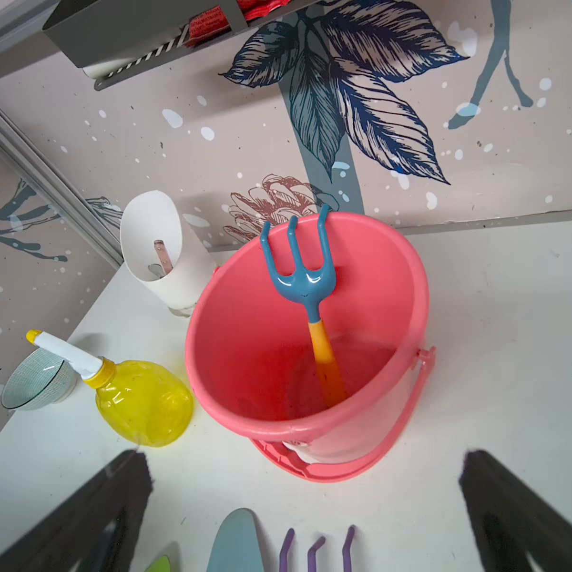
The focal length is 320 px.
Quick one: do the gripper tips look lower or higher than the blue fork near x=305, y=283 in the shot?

lower

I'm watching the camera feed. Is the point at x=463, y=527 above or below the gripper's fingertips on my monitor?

below

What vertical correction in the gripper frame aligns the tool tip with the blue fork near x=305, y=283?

0.062 m down

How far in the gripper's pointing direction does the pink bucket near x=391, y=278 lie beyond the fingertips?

0.219 m

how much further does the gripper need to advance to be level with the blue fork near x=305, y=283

0.236 m

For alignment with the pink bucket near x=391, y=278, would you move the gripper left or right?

right

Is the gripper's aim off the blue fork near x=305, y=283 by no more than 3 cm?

no

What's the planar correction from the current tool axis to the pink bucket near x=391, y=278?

0.081 m to the right, 0.048 m down

